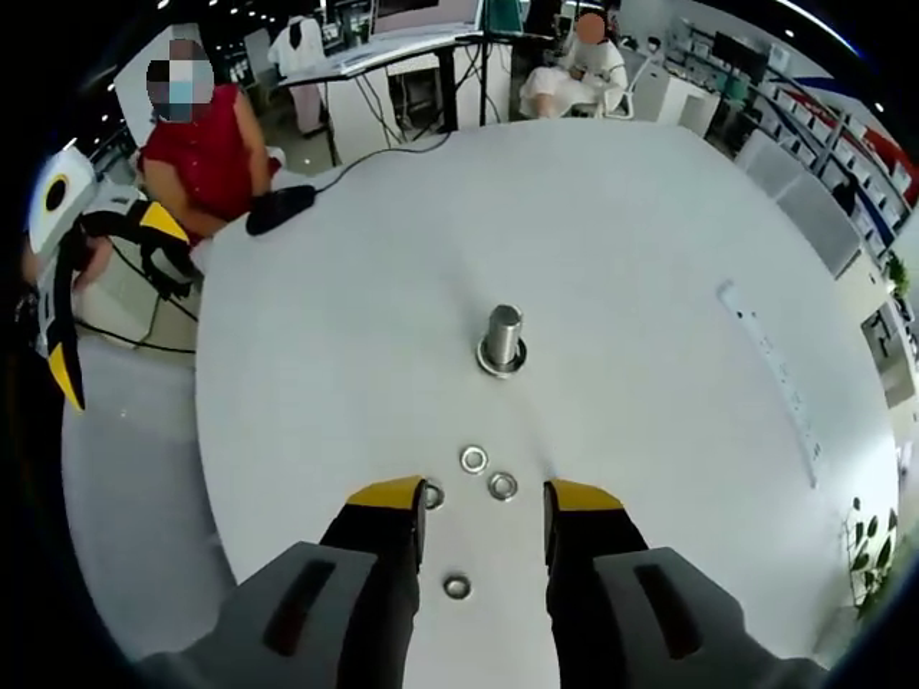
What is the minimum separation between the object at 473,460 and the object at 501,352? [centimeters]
5.1
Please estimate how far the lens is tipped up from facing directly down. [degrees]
27
